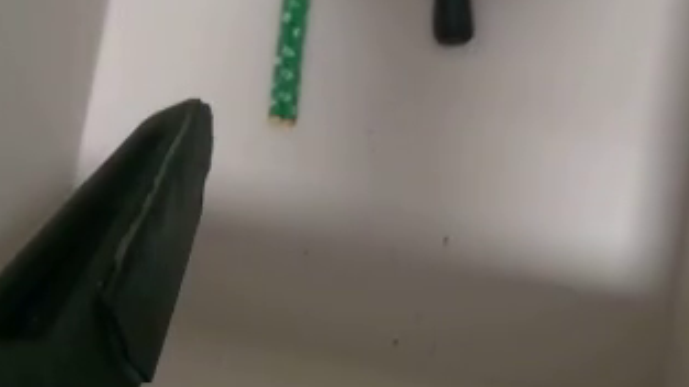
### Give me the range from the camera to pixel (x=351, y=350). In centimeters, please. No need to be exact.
39cm.

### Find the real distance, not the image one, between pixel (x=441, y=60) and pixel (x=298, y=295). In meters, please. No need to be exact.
Just about 0.15m.

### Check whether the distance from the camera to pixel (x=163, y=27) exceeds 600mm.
No.

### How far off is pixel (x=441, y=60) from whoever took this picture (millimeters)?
Its depth is about 389mm.

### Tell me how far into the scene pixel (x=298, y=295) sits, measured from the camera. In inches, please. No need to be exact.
Roughly 16in from the viewpoint.

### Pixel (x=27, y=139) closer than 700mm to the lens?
Yes.

